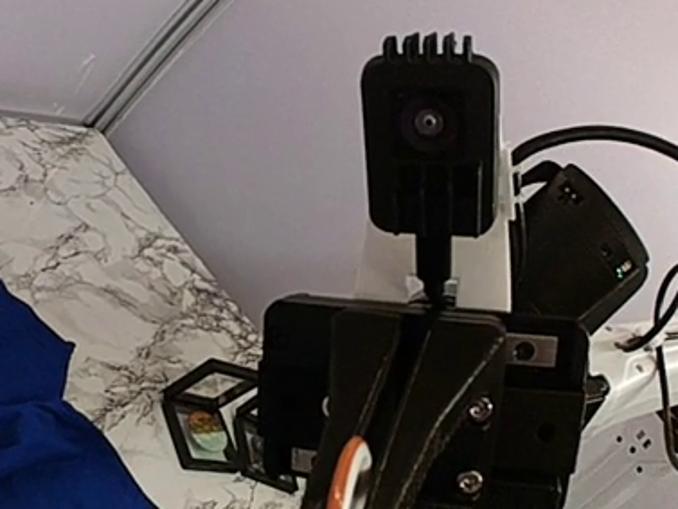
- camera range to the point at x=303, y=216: 80.7 cm
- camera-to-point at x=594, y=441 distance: 46.7 cm
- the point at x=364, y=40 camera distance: 76.5 cm
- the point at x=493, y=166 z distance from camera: 15.7 cm
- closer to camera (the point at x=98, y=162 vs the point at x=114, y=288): the point at x=114, y=288
